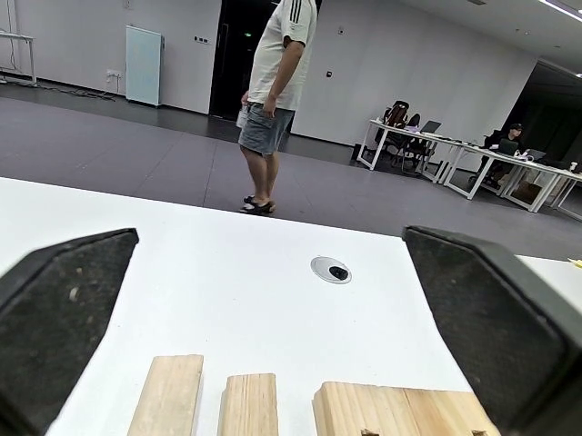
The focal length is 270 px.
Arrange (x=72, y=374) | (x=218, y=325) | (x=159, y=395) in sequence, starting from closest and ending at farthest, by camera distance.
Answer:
(x=72, y=374), (x=159, y=395), (x=218, y=325)

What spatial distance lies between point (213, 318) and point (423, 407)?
195mm

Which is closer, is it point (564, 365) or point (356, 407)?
point (564, 365)

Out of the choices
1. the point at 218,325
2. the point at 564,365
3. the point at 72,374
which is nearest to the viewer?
the point at 564,365

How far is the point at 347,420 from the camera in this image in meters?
0.190

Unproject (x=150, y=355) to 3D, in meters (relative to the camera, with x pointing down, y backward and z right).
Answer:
(0.104, -0.224, -0.111)

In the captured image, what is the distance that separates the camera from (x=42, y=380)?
5.4 centimetres

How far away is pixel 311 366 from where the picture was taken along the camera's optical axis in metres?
0.251

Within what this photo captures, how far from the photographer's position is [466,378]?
0.065 meters

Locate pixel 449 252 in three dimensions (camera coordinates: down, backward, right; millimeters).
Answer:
(7, -73, 43)

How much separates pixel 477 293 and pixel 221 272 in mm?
307

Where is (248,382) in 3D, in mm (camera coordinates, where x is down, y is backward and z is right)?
(114, -202, -28)

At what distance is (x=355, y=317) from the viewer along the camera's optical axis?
324mm

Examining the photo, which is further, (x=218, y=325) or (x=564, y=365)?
(x=218, y=325)

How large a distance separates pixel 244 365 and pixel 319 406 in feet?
0.228

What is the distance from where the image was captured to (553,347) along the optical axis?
0.045 metres

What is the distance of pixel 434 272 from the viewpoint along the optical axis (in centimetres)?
8.0

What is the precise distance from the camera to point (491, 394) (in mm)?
57

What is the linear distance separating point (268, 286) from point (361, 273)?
15.3 cm

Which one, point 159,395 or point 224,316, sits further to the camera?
point 224,316

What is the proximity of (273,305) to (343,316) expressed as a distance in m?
0.084

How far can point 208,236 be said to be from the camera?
40.2 centimetres

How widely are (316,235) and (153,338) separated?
31.0 cm
